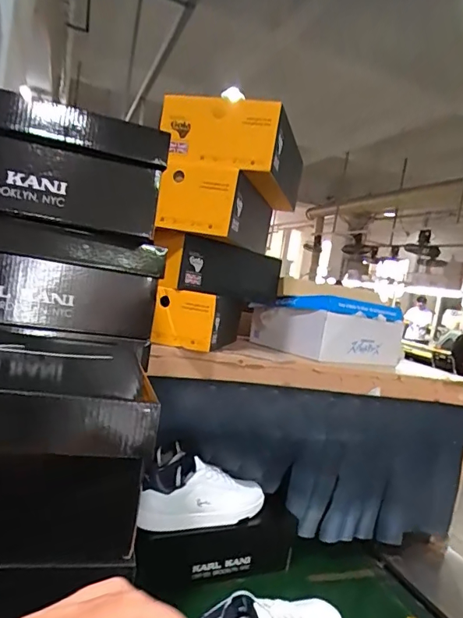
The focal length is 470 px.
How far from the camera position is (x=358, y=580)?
1.051 meters

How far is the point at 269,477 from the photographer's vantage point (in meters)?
1.037

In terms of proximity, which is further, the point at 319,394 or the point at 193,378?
the point at 319,394

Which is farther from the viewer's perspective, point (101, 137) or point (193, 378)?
point (193, 378)

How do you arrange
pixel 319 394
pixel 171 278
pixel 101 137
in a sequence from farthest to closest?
pixel 319 394
pixel 171 278
pixel 101 137

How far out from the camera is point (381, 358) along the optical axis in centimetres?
113.9

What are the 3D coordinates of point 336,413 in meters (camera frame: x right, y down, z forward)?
(0.222, 0.222, 0.992)

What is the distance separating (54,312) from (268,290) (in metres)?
0.598

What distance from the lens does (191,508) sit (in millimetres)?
903

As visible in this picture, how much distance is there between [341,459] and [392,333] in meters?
0.336

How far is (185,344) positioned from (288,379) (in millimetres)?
237

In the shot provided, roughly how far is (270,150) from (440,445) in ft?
2.562

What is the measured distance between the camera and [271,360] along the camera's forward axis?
94.3cm

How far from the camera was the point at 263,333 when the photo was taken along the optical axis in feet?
3.690

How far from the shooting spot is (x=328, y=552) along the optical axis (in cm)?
106.7

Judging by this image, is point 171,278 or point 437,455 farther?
point 437,455

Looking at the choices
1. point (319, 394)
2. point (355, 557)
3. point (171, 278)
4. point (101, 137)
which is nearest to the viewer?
point (101, 137)

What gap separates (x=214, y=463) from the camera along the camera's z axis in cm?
95.7

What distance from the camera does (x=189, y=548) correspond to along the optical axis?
908 mm

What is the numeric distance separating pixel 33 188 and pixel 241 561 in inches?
32.70

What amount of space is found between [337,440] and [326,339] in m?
0.214

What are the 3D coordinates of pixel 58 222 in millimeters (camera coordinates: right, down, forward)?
(-195, -97, 529)
